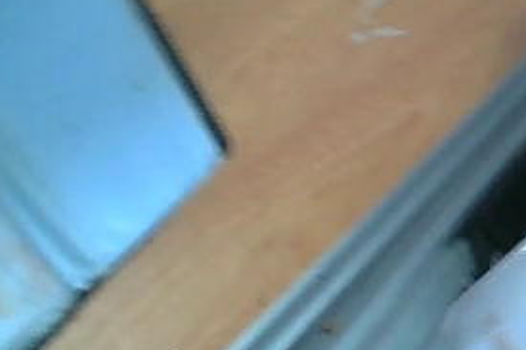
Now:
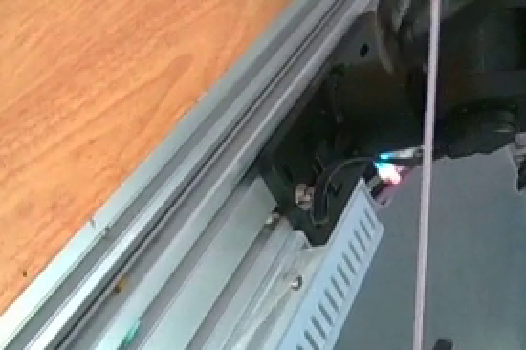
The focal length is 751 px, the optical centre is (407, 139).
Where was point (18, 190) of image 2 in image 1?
[268, 222]
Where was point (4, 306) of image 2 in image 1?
[242, 331]
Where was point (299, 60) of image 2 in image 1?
[511, 127]
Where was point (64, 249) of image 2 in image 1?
[295, 284]
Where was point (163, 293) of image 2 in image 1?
[368, 341]
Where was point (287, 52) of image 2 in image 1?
[502, 119]
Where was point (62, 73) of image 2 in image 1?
[317, 117]
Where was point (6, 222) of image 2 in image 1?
[255, 251]
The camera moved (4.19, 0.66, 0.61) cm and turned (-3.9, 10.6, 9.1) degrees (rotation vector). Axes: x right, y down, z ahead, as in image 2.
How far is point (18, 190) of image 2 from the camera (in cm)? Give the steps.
In image 1: (268, 222)
Lens distortion: small
With the camera's turn undone = (268, 222) rotated by (3.9, -10.6, -9.1) degrees = (131, 207)
Disparity in x = 131 - 18 = 113 px
Pixels from centre = 131 - 407 = -276 px
Depth = (focal length * move right - pixels from centre * move ahead) / disparity = (751 * 4.19 - (-276) * 0.61) / 113 = (3146.69 - (-168.36)) / 113 = 3315.05 / 113 = 29.3 cm
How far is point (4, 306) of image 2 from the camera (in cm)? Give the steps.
In image 1: (242, 331)
Lens distortion: small
With the camera's turn undone = (242, 331) rotated by (3.9, -10.6, -9.1) degrees = (124, 322)
Disparity in x = 124 - 4 = 120 px
Pixels from centre = 124 - 407 = -283 px
Depth = (focal length * move right - pixels from centre * move ahead) / disparity = (751 * 4.19 - (-283) * 0.61) / 120 = (3146.69 - (-172.63)) / 120 = 3319.32 / 120 = 27.7 cm
